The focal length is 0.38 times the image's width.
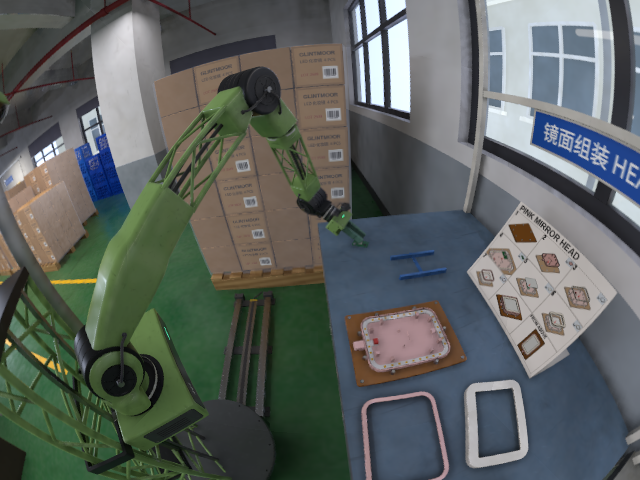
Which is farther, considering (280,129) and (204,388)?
(204,388)

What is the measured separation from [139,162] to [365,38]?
3.212 metres

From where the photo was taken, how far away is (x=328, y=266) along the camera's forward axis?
0.830 meters

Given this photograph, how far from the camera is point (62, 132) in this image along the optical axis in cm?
396.0

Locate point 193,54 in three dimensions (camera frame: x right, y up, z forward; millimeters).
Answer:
(-2807, 4116, 3863)

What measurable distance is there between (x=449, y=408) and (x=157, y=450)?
72.3 cm

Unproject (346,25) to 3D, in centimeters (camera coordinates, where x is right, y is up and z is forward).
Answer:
(41.6, 337.0, 282.4)

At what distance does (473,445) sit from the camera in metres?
0.298

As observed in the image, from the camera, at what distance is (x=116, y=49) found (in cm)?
155.1

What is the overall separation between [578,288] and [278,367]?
1.447 meters

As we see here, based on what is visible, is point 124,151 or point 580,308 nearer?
point 580,308

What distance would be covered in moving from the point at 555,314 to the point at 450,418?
0.360 meters

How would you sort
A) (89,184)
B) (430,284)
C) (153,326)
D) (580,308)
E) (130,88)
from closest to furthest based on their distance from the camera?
(580,308), (153,326), (430,284), (130,88), (89,184)

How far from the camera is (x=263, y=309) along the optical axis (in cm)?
170.5

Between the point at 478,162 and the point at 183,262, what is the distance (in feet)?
8.373

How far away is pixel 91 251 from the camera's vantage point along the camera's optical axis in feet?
8.534

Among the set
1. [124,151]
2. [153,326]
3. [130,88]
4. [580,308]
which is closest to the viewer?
[580,308]

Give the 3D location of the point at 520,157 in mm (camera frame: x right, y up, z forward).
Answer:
(819, 337, 733)

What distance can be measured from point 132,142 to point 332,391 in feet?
10.912

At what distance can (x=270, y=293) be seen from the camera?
1752 mm

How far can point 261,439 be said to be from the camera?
0.759 metres

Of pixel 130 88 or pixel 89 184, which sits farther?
pixel 89 184

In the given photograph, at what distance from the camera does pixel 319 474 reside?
0.782 metres
